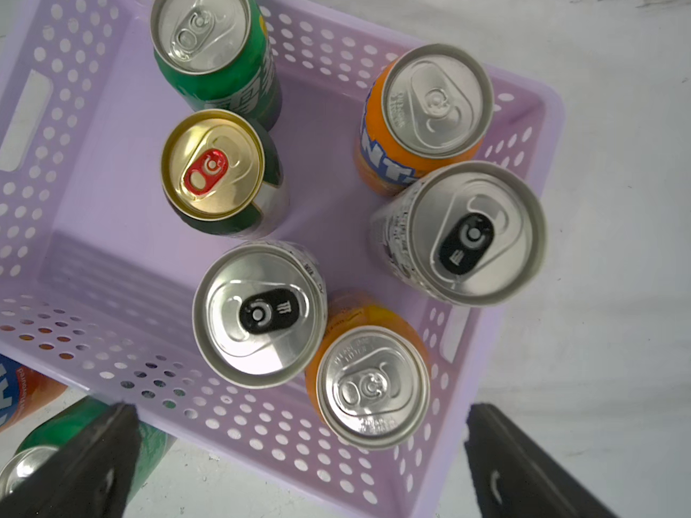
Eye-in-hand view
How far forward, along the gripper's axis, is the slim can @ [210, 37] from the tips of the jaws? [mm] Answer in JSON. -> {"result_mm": 149}
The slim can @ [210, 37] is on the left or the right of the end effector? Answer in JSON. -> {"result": "left"}
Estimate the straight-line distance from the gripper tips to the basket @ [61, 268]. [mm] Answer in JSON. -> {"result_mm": 293}
